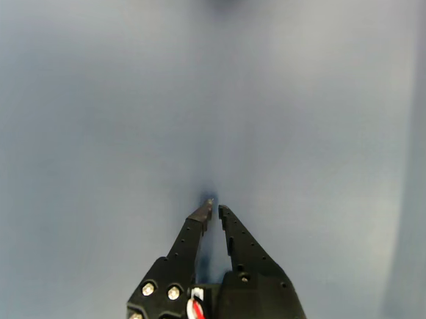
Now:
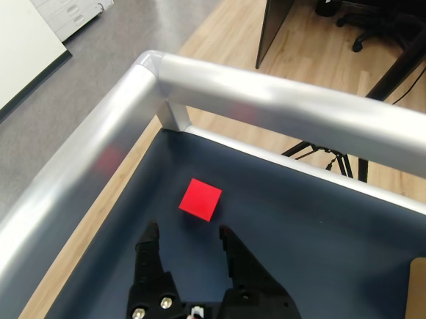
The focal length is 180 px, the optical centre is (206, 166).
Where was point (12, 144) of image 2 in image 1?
out of view
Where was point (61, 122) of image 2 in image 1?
out of view
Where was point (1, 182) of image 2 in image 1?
out of view
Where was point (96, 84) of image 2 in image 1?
out of view
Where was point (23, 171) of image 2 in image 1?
out of view
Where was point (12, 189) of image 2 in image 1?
out of view
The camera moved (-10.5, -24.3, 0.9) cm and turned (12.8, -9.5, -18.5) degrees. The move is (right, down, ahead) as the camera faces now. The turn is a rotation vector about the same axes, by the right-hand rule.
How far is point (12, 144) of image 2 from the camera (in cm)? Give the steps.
Same point in image 1: out of view, so can't triangulate
Depth by eye ≈ 110.6 cm
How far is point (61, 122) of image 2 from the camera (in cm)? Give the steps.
Same point in image 1: out of view, so can't triangulate
Depth by eye ≈ 111.4 cm
